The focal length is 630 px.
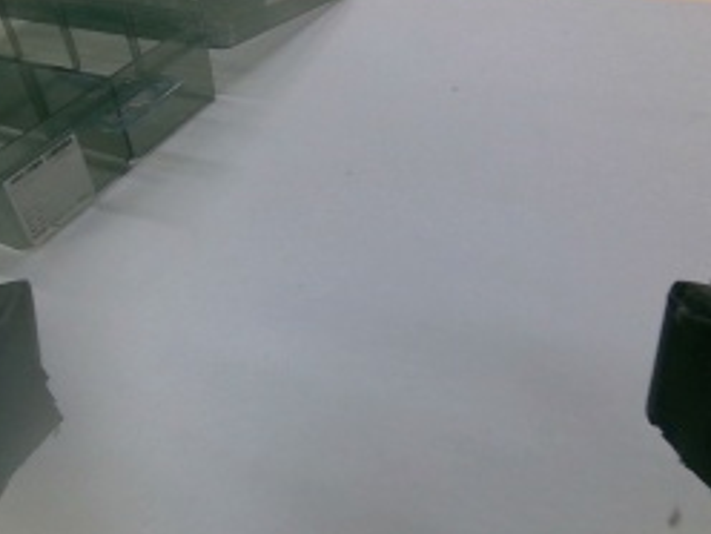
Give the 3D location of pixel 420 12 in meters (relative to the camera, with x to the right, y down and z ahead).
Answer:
(0.036, -0.145, 0.359)

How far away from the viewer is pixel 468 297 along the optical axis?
19.7cm

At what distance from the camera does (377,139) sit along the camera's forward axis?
0.266 meters

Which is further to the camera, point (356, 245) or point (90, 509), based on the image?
point (356, 245)

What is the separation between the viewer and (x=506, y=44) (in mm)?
325

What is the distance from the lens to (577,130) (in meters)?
0.263

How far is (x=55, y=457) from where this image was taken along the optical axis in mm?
159

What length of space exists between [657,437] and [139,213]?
18.5 cm

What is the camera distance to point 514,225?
22.2 cm

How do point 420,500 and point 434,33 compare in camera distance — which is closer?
point 420,500

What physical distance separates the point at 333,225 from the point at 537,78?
0.449 feet

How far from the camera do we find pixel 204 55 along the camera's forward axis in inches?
10.88

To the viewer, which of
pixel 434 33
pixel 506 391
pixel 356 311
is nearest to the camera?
pixel 506 391

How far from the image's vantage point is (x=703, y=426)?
3.43 inches

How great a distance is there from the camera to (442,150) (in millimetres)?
257

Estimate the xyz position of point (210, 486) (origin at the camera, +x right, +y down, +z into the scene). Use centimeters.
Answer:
(-3.6, 5.5, 15.3)

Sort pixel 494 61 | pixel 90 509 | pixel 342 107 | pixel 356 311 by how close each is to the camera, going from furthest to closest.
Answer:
pixel 494 61
pixel 342 107
pixel 356 311
pixel 90 509

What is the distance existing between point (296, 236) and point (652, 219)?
120 millimetres

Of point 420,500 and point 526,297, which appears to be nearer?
point 420,500

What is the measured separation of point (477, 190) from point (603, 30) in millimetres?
156

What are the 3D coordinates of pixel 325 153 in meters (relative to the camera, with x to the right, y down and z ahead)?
(-0.013, -0.047, 0.259)

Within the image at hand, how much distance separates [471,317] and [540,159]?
90mm

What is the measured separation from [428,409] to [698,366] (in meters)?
0.089
